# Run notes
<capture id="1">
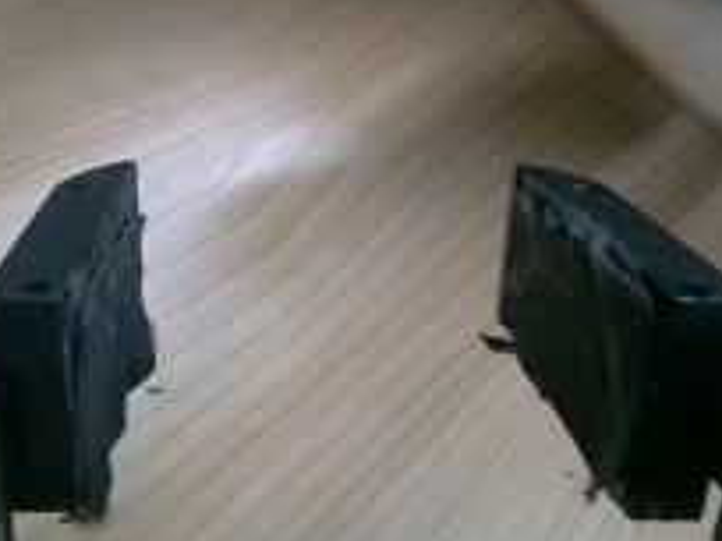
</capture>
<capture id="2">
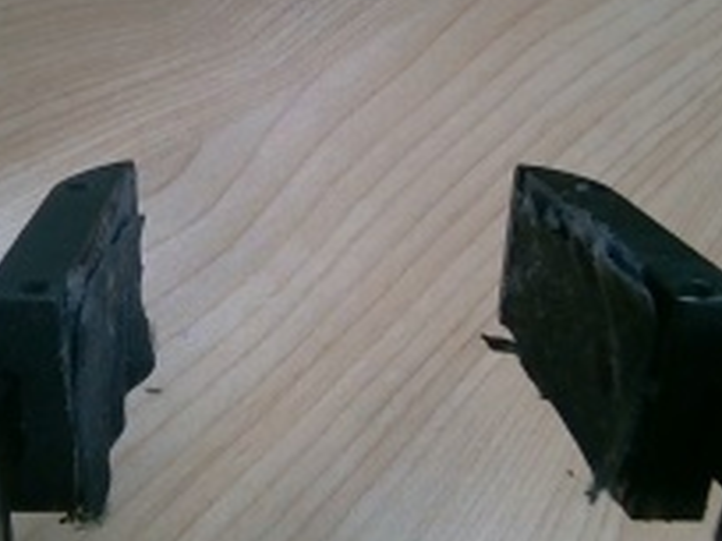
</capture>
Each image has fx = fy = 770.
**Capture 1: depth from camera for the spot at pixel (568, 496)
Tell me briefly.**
Around 0.183 m.

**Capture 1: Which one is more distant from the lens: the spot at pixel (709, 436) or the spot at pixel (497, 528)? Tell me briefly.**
The spot at pixel (497, 528).

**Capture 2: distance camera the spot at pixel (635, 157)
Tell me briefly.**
Approximately 0.232 m.

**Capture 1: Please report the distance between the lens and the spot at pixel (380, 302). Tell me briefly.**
Looks like 0.179 m.

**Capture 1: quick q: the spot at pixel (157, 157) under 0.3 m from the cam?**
yes

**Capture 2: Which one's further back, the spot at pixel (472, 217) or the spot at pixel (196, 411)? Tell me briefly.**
My answer is the spot at pixel (472, 217).

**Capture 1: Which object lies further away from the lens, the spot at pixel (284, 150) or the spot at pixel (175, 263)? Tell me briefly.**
The spot at pixel (284, 150) is deeper.

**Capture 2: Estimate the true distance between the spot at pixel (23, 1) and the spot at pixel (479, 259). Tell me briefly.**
They're about 0.120 m apart.

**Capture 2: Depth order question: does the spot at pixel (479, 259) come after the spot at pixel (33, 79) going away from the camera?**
yes

